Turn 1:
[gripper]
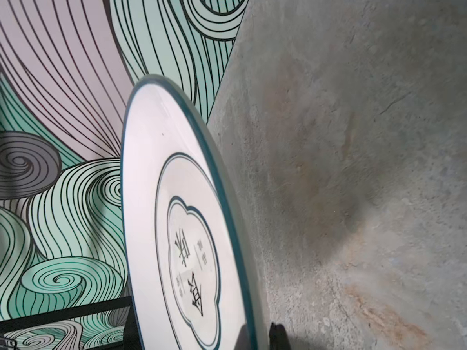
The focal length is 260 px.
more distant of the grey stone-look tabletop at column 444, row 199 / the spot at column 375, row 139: the spot at column 375, row 139
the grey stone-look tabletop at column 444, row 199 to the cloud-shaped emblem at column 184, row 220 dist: 0.138m
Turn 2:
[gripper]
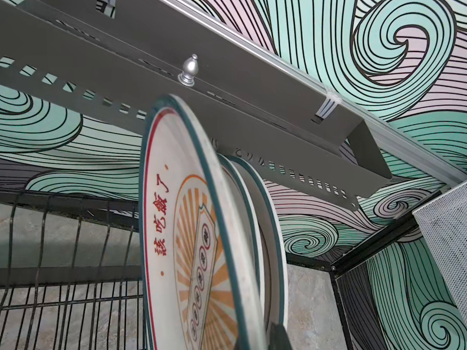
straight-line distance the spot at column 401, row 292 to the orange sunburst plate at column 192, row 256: 0.621m
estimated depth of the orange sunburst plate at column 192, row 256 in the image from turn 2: 0.164m
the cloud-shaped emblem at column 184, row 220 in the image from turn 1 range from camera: 0.155m
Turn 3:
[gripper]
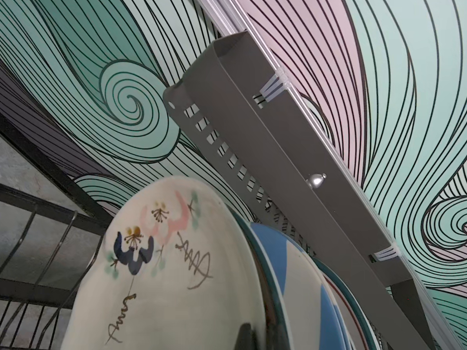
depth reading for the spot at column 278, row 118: 0.315m
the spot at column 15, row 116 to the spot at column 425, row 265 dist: 0.698m
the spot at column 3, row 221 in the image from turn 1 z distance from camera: 0.467m
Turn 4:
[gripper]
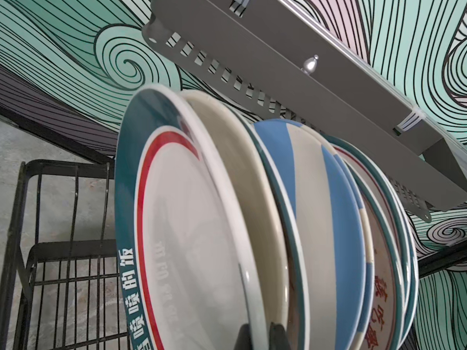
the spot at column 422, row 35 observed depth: 0.322m
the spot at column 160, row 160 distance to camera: 0.164m
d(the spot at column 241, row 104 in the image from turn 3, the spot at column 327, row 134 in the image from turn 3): 0.189m
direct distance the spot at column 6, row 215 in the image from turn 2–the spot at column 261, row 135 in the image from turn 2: 0.453m
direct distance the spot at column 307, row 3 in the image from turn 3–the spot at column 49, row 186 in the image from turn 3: 0.455m
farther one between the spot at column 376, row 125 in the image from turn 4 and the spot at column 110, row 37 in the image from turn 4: the spot at column 110, row 37 in the image from turn 4
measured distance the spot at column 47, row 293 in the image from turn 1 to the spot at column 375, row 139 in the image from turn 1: 0.742m
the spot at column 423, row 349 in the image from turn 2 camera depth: 0.497m
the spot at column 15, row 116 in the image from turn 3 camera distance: 0.464m
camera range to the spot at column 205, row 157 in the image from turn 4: 0.082m
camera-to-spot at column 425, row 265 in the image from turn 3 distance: 0.396m
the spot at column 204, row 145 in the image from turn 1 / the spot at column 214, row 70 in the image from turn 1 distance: 0.333m
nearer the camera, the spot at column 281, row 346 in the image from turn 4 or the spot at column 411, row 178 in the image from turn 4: the spot at column 281, row 346 in the image from turn 4
